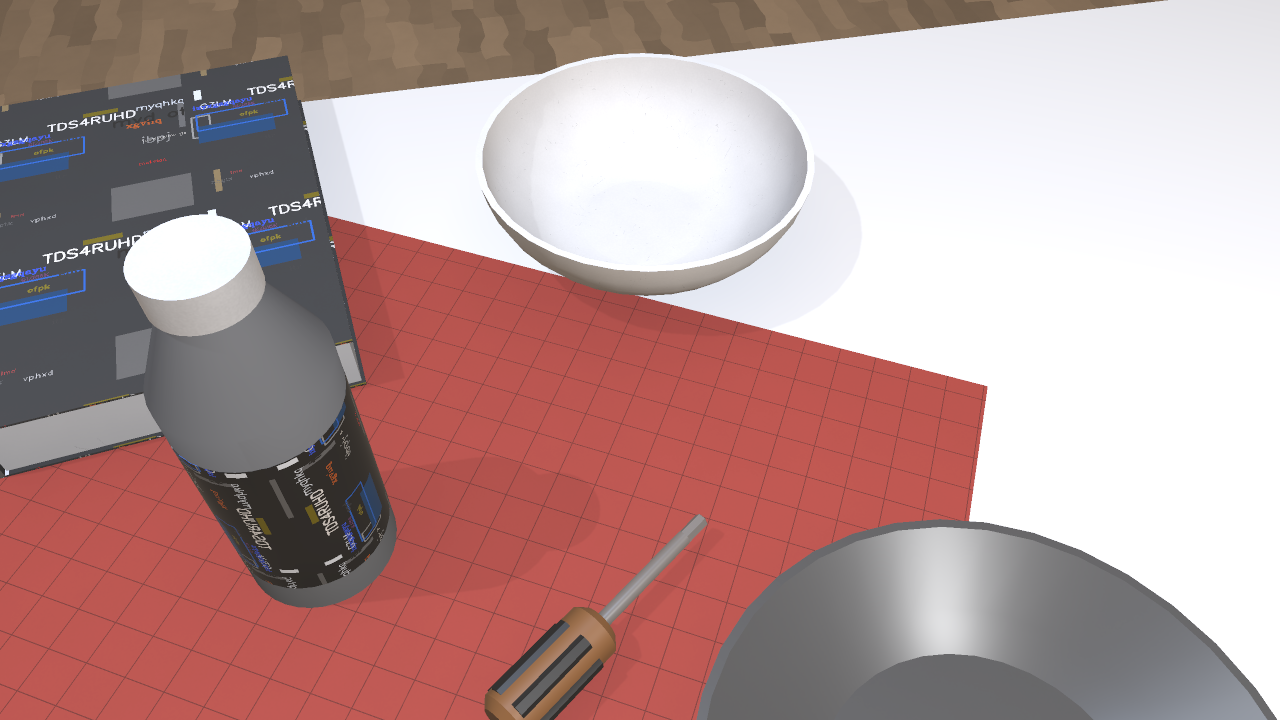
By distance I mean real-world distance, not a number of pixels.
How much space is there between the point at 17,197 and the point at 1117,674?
469 millimetres

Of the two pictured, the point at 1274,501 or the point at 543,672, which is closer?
the point at 543,672

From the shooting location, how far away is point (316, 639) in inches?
12.95

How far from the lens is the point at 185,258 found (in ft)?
0.79

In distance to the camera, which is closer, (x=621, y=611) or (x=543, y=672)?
(x=543, y=672)

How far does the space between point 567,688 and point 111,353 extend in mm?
216

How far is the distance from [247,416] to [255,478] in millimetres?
24

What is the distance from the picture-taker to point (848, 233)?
0.46 m

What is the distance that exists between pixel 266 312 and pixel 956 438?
261 mm

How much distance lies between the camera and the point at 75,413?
0.36 meters

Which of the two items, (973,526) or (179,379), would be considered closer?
(179,379)

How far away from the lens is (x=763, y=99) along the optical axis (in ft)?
1.49

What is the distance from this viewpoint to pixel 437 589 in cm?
34.1

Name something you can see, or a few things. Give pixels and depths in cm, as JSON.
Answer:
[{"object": "bowl", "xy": [644, 171], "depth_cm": 47.7}, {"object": "screwdriver", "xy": [573, 648], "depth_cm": 30.6}]

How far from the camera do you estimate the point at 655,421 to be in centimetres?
38.8

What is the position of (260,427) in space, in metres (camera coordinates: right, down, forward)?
(-0.101, 0.018, 0.260)

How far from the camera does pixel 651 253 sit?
442 millimetres

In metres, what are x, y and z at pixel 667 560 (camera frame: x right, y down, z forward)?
(0.009, 0.069, 0.336)
